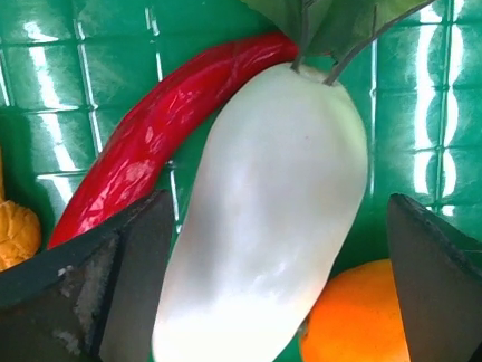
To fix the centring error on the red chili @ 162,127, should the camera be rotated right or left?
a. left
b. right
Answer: a
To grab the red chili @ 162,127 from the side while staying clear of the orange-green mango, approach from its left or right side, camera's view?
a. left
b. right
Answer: a
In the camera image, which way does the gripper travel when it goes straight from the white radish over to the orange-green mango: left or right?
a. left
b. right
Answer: b
